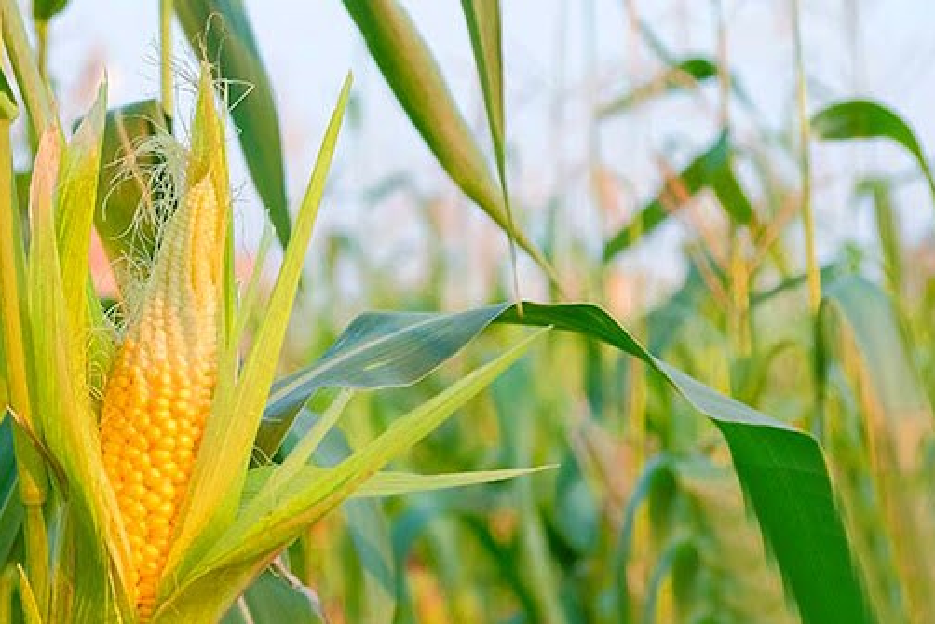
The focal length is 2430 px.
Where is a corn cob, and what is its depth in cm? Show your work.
Location: (168, 371)
Opposite edges: (138, 613), (209, 99)
Size in pixels = sqrt((209 - 138)^2 + (613 - 99)^2) = 519 px
Real size: about 20.0 cm
Depth = focal length * real size / size in pixels = 2430 * 20.0 / 519 = 93.6 cm
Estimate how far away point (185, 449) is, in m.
0.930
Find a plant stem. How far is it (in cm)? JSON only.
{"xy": [13, 343], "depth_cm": 95.0}
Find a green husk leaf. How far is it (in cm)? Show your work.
Location: (252, 375)
Opposite edges: (174, 569), (349, 77)
Size in pixels = sqrt((349 - 174)^2 + (569 - 77)^2) = 522 px
Real size: about 19.9 cm
Depth = focal length * real size / size in pixels = 2430 * 19.9 / 522 = 92.6 cm
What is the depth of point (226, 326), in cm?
97.9
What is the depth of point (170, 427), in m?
0.930
